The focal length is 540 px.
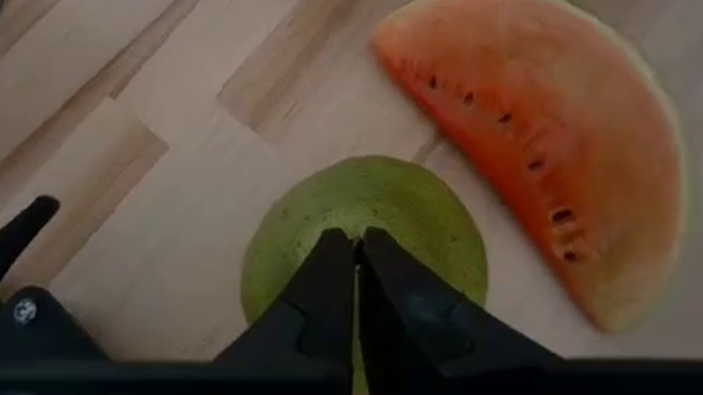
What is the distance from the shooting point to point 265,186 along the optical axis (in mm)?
237

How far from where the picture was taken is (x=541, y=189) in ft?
0.682

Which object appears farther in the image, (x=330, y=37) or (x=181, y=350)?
(x=330, y=37)

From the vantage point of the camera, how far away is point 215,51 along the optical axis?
0.841 ft

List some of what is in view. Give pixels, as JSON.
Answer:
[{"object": "round green pear", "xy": [365, 216]}]

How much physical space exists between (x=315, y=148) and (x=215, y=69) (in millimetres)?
65

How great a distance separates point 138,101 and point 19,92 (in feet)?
0.221

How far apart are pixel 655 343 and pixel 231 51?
0.214m

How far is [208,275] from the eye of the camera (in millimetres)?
229

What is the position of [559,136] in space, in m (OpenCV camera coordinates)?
(0.075, -0.023, 0.202)

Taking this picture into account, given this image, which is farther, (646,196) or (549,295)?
(549,295)

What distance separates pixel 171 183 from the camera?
9.50 inches

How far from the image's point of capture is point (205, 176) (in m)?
0.241

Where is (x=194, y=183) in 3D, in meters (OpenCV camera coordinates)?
(-0.071, -0.007, 0.240)

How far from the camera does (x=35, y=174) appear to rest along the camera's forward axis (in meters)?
0.248

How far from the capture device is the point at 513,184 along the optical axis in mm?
214

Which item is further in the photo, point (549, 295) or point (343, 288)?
point (549, 295)

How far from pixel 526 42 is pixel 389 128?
0.066 meters
